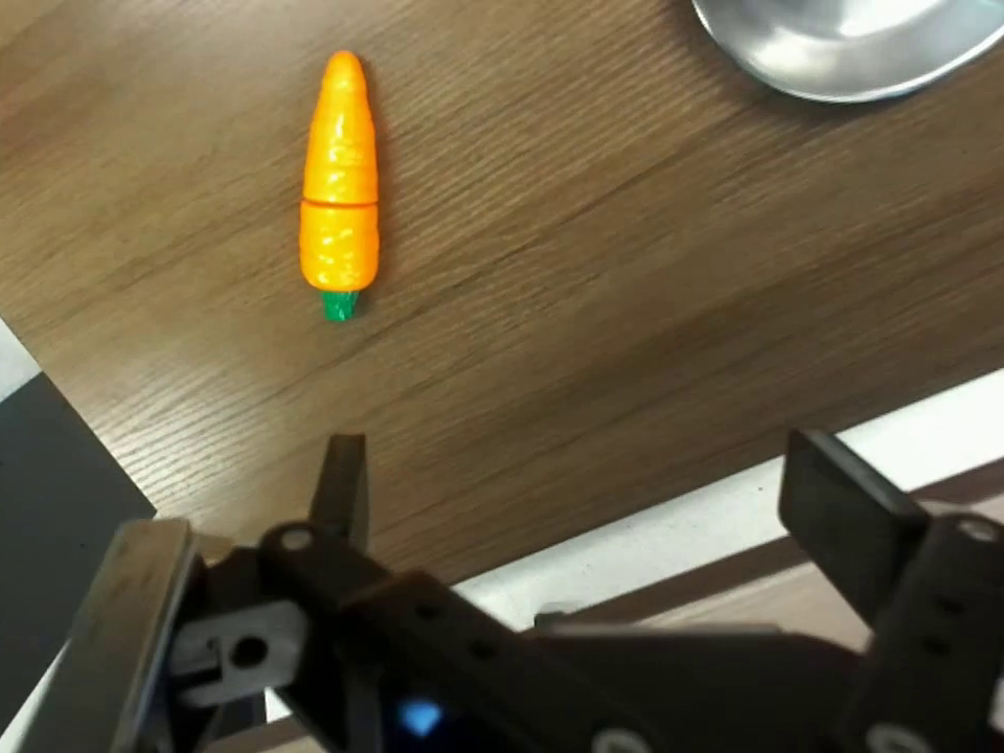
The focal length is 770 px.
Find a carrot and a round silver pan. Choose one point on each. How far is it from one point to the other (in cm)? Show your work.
Carrot: at (340, 197), depth ≈ 31.9 cm
Round silver pan: at (838, 50), depth ≈ 29.5 cm
Difference across the image ≈ 20.1 cm
Depth difference = 31.9 − 29.5 = 2.4 cm
Distance = √(difference across the image² + depth difference²) = √(20.1² + 2.4²) = 20.2 cm
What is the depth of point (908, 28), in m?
0.290
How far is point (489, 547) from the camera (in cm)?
41.3
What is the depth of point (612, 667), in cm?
8.9
